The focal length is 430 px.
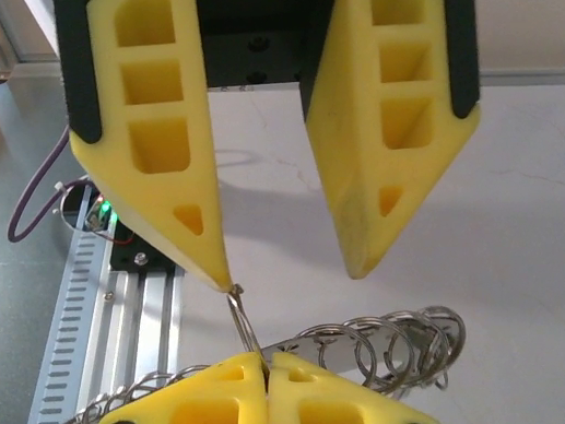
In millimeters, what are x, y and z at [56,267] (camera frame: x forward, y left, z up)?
(450, 244, -60)

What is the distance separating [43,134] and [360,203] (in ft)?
1.98

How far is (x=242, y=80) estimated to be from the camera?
14.0 cm

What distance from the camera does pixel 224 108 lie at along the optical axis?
626 millimetres

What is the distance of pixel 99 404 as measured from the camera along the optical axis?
0.36 meters

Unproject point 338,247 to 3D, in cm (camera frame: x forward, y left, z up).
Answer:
(48.6, -6.2, -4.0)

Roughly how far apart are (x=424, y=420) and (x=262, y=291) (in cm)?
38.7

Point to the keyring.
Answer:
[245,330]

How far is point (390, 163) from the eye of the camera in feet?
0.28

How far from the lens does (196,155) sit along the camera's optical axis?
0.08 metres

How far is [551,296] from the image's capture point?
46.3 centimetres

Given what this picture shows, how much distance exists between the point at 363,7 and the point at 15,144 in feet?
1.98

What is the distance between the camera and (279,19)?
0.400ft

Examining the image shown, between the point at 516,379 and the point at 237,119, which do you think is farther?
the point at 237,119

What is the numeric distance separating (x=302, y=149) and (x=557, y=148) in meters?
0.36

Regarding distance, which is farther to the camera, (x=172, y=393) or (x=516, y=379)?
(x=516, y=379)

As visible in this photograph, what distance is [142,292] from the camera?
0.44m

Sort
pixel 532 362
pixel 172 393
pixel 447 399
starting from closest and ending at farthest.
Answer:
pixel 172 393 → pixel 447 399 → pixel 532 362
